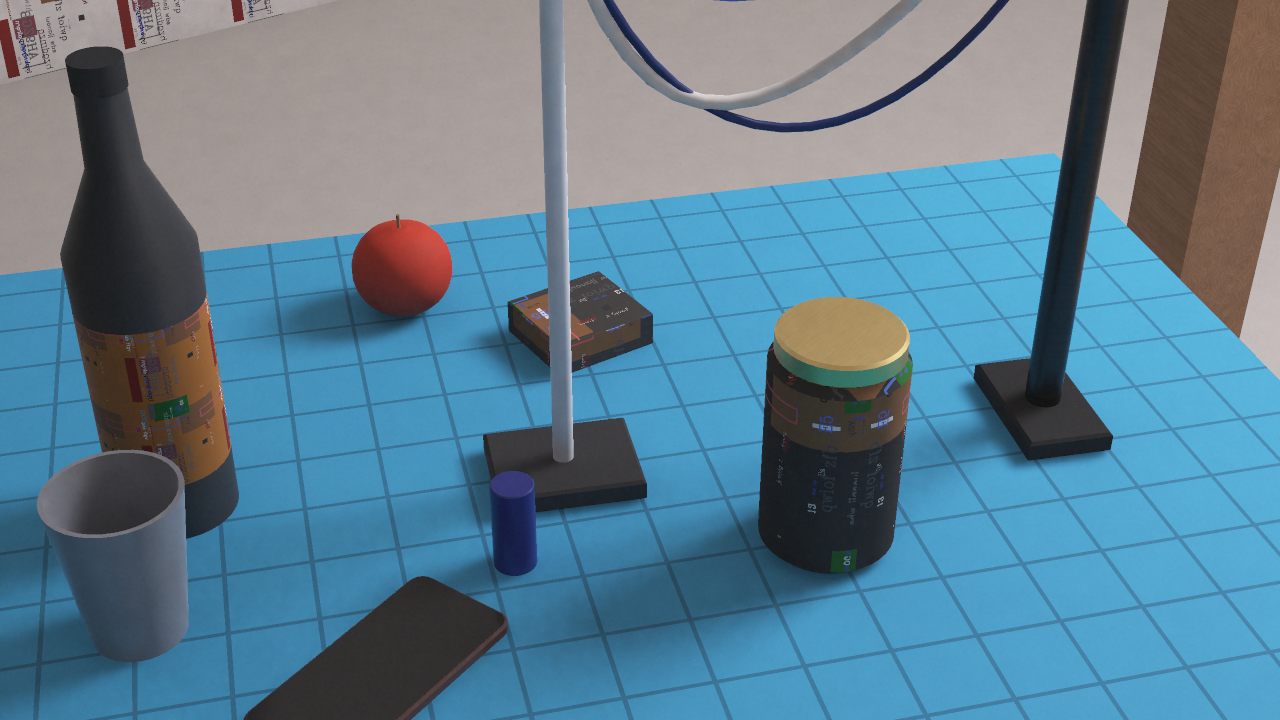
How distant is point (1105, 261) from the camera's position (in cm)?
132.6

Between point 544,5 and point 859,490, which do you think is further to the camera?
point 859,490

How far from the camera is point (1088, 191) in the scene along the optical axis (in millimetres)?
1046

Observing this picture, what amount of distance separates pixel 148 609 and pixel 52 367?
1.082 feet

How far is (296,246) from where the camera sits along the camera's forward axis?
134.0 cm

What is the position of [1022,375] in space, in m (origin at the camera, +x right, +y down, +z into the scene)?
(0.262, 0.011, 1.167)

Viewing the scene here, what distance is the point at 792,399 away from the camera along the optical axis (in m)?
0.954

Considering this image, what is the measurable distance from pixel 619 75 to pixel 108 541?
3085 millimetres

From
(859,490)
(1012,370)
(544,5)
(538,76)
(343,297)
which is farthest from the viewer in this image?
(538,76)

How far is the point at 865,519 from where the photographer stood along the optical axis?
0.991 metres

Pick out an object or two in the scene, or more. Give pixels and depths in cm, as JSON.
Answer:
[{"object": "cylinder", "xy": [513, 523], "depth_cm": 99.1}, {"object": "jar", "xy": [834, 433], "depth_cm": 95.3}]

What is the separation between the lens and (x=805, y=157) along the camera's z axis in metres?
3.539

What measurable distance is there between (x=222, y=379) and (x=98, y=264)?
0.848 ft

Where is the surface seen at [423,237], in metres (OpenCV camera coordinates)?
(-0.156, -0.088, 1.225)

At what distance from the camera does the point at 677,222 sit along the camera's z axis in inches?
54.13

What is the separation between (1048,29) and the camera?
4.107 meters

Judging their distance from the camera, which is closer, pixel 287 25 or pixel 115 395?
pixel 115 395

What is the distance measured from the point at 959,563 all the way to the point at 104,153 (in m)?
0.546
